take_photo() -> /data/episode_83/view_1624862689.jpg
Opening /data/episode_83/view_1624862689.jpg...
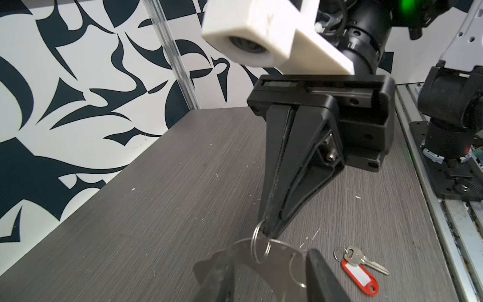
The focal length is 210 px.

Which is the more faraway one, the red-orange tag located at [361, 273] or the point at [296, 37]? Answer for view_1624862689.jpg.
The farther one is the red-orange tag located at [361, 273].

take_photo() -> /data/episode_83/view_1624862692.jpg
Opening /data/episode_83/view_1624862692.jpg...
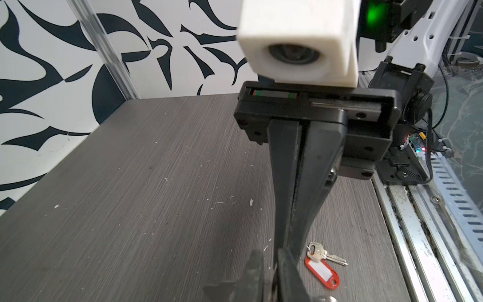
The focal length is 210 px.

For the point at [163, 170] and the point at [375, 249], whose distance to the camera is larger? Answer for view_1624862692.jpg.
That's the point at [163, 170].

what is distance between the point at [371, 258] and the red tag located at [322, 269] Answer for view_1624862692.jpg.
It's about 6.9 cm.

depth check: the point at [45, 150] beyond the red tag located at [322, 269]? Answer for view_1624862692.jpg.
yes

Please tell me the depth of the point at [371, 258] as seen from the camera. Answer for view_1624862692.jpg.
It's roughly 25.6 cm from the lens.

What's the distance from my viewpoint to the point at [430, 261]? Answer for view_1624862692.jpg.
The depth is 23.8 cm.

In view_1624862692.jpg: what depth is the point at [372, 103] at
10.6 cm from the camera.

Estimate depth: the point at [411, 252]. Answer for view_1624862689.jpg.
Maybe 24.4 cm.

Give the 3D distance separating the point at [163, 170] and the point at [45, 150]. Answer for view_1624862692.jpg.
About 31.9 cm apart.

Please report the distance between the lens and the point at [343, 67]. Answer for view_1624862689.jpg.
Estimated at 10.9 cm.

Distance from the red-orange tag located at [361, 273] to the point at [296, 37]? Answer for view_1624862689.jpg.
27.4 cm

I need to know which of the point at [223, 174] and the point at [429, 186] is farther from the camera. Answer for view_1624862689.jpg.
The point at [223, 174] is more distant.

